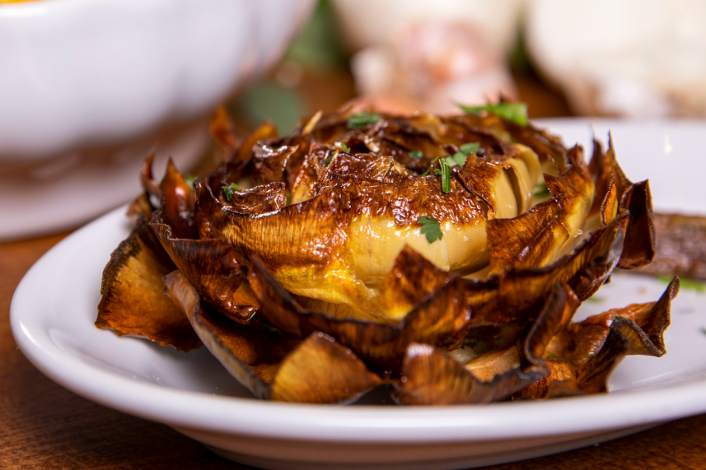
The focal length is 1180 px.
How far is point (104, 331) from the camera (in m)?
0.240
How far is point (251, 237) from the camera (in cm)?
22.0
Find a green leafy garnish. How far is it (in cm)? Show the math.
Position in the image: (502, 111)
Edges: (460, 106), (527, 114)
Size in pixels = sqrt((527 - 460)^2 + (114 - 106)^2) = 67 px
Physical size: about 1.6 cm
Depth = focal length * physical size / size in pixels = 1180 * 1.6 / 67 = 28.2 cm
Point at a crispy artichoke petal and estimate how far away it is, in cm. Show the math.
Position in the image: (369, 334)
Edges: (262, 311), (466, 331)
Size in pixels = sqrt((466 - 262)^2 + (331 - 311)^2) = 205 px
Physical size: about 3.6 cm
Depth = focal length * physical size / size in pixels = 1180 * 3.6 / 205 = 20.7 cm
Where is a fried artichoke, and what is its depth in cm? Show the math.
Position in the image: (393, 258)
Edges: (113, 258), (677, 283)
Size in pixels = sqrt((677 - 113)^2 + (283 - 258)^2) = 565 px
Physical size: about 10.6 cm
Depth = focal length * physical size / size in pixels = 1180 * 10.6 / 565 = 22.1 cm
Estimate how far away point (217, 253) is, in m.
0.219
